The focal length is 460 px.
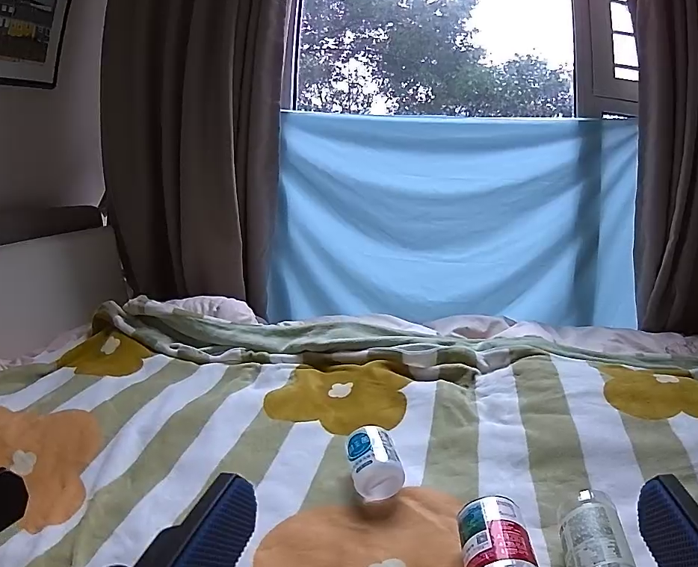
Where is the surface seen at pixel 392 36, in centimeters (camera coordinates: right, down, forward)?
(9.6, -76.0, 126.0)

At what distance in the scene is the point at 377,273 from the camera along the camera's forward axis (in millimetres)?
1348

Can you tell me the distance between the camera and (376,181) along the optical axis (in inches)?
51.57

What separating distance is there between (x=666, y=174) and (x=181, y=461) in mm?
1221

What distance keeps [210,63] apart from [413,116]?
604 millimetres

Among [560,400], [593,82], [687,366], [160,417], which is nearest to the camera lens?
[560,400]

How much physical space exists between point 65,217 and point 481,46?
1.30 meters

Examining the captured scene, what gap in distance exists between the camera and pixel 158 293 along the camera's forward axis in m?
1.31

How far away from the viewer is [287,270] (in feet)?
4.66

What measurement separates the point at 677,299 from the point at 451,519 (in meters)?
0.92

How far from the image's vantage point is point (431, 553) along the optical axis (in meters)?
0.40

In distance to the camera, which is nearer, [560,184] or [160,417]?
[160,417]

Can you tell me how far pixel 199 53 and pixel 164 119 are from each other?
214 millimetres

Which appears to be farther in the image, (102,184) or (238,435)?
(102,184)

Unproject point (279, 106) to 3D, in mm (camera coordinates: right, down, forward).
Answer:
(-211, -497, 1220)

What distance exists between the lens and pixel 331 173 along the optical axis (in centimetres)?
133.5

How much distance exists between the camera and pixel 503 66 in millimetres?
1206

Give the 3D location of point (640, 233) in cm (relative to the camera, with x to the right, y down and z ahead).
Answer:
(75.6, -15.7, 103.6)

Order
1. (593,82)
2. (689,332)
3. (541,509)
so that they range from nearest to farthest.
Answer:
(541,509)
(689,332)
(593,82)

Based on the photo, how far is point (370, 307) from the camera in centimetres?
136.4

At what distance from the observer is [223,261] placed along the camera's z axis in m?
1.23

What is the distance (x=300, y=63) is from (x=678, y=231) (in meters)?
1.19

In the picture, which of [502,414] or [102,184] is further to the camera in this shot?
[102,184]
